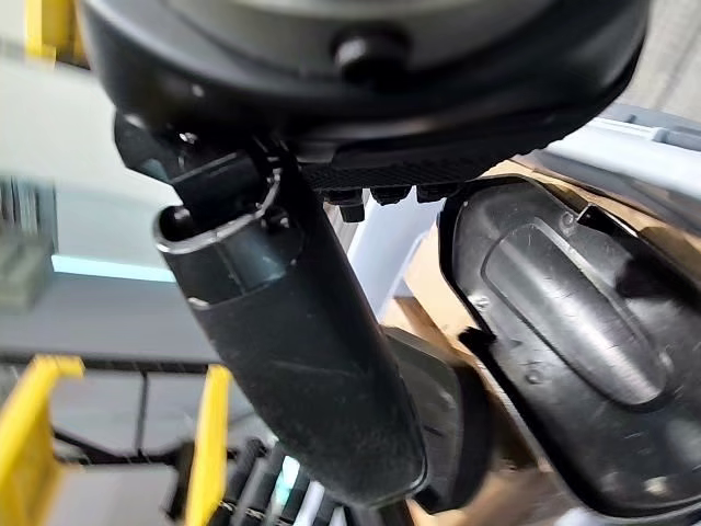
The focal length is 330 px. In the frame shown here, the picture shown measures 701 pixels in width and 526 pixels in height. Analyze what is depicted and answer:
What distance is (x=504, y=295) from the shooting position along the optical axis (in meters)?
0.266

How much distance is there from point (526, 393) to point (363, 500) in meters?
0.199

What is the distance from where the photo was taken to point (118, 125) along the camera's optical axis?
0.058m

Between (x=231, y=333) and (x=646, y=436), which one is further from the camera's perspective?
(x=646, y=436)

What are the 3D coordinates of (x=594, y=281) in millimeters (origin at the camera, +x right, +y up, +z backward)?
(159, -5, -215)

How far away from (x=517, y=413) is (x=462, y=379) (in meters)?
0.046

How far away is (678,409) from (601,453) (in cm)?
5.2

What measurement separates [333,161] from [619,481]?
0.841 ft

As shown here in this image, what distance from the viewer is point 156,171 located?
0.206ft

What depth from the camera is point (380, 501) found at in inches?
3.60

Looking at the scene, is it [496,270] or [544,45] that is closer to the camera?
[544,45]

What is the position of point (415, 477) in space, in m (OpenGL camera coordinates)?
(0.018, -0.056, -0.092)

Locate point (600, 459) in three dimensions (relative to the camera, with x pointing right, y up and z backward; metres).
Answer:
(0.157, -0.116, -0.205)

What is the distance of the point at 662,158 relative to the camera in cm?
17.6

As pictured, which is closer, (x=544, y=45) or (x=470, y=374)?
(x=544, y=45)

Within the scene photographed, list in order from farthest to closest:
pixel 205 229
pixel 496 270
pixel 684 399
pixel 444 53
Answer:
pixel 496 270
pixel 684 399
pixel 205 229
pixel 444 53

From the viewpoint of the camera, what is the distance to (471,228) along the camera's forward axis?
0.308 metres

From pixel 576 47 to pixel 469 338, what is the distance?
26.1cm

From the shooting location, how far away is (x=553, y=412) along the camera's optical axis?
22.7 cm

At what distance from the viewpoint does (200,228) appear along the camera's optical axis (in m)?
0.066

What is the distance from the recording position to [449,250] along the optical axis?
0.330m

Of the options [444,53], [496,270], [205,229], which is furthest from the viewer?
[496,270]
